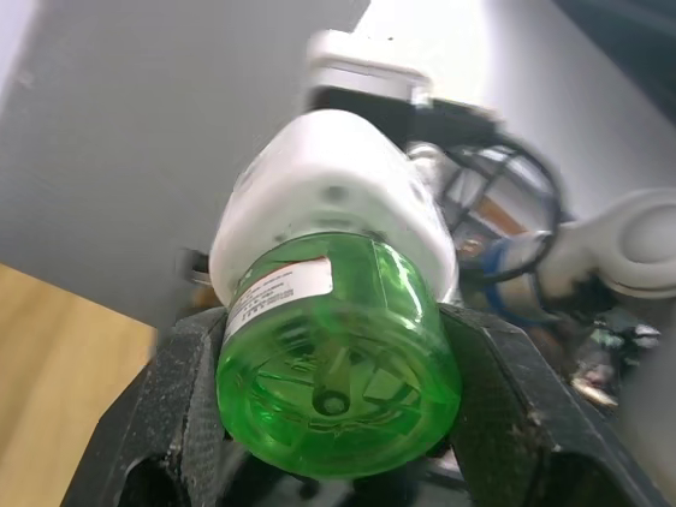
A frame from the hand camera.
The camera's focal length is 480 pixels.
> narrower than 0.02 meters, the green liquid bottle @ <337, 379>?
No
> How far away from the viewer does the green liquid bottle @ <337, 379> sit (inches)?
3.2 inches
